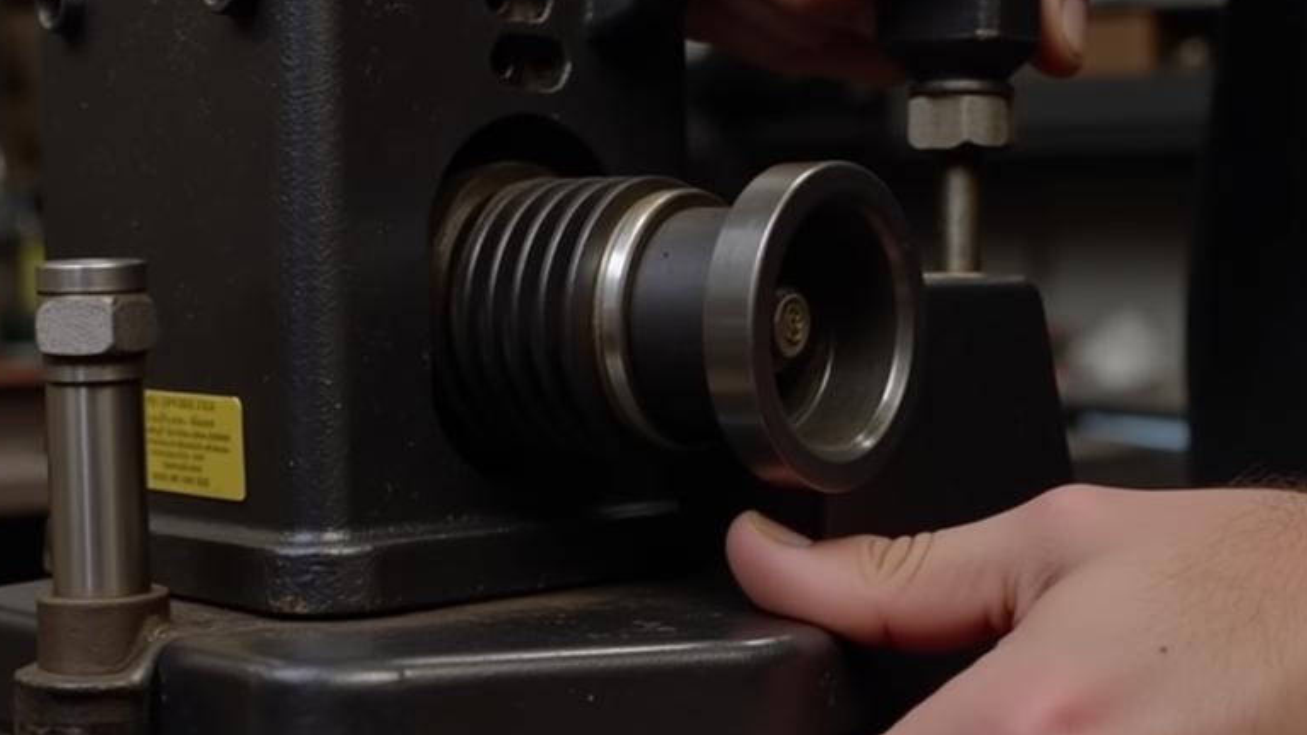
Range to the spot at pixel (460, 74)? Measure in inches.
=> 22.3in
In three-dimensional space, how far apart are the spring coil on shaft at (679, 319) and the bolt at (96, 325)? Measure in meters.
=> 0.086m
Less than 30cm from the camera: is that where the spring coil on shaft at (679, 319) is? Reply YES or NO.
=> NO
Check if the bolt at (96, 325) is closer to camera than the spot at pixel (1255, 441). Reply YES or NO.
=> YES
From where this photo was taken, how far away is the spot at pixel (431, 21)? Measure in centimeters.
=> 56.0cm
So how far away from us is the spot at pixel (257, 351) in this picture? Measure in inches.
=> 21.9in
